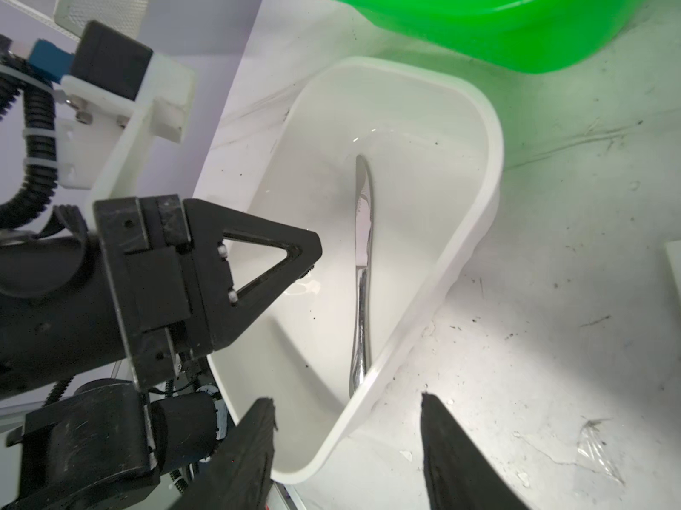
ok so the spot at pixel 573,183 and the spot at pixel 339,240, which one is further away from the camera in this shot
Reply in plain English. Between the spot at pixel 573,183 and the spot at pixel 339,240, the one lying at greater depth is the spot at pixel 339,240.
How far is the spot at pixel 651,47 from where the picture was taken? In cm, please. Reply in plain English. The depth of the spot at pixel 651,47 is 14.5cm.
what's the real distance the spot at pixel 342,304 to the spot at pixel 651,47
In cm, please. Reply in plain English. The spot at pixel 651,47 lies at a distance from the spot at pixel 342,304 of about 23.3cm.
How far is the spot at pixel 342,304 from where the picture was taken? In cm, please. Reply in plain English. Along the camera's viewing axis, the spot at pixel 342,304 is 24.0cm out.
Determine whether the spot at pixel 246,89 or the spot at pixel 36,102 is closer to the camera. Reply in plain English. Between the spot at pixel 246,89 and the spot at pixel 36,102, the lens is nearest to the spot at pixel 36,102.
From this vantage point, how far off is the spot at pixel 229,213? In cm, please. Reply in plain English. In this image, the depth of the spot at pixel 229,213 is roughly 14.0cm.
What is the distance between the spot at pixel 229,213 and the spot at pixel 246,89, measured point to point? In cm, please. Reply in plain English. The spot at pixel 229,213 and the spot at pixel 246,89 sit about 33.3cm from each other.
